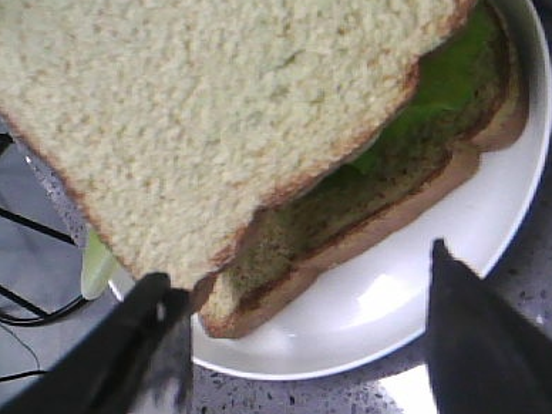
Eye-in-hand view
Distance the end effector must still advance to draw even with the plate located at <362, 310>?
Looks like 0.098 metres.
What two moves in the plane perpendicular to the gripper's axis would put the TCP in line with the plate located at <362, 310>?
Shift 0.020 metres to the right and 0.067 metres down.
